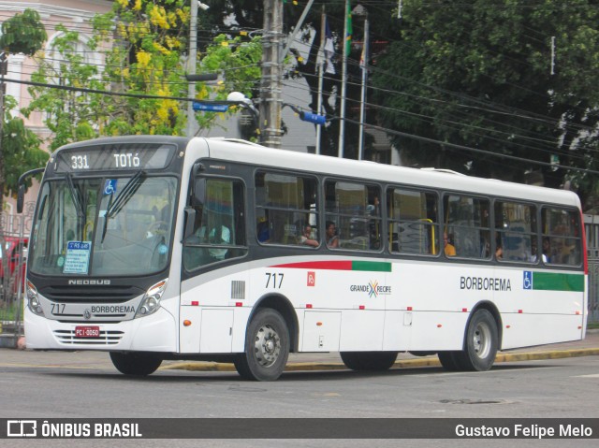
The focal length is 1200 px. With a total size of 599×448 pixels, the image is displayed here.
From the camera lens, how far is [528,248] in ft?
70.1

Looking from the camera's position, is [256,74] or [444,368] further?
[256,74]

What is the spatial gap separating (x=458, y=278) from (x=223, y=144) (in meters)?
5.83

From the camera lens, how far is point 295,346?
53.3 feet

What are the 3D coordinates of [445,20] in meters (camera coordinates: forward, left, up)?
(35.66, -4.33, 6.07)

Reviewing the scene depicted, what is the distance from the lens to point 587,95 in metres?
33.4

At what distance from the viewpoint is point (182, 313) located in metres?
14.6

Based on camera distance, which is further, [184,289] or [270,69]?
[270,69]

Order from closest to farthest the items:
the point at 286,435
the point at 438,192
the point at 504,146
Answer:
the point at 286,435 < the point at 438,192 < the point at 504,146

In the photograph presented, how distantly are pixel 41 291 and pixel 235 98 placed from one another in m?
10.2

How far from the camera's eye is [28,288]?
15.5 metres

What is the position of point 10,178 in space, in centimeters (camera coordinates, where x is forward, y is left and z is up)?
(3969, 956, 152)

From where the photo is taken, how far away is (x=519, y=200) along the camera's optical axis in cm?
2122

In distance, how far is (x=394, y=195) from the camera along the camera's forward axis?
18328 millimetres

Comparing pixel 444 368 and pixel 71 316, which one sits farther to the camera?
pixel 444 368

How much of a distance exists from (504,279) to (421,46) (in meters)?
17.2

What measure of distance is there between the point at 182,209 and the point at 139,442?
19.4 ft

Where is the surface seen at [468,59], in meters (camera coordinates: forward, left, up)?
(34.66, -4.89, 4.76)

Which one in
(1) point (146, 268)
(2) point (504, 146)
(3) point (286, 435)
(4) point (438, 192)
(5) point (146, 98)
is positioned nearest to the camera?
(3) point (286, 435)

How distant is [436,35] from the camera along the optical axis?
3556cm

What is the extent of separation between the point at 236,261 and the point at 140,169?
66.3 inches

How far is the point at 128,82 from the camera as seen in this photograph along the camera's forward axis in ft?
105

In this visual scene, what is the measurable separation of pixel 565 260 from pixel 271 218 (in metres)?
8.39
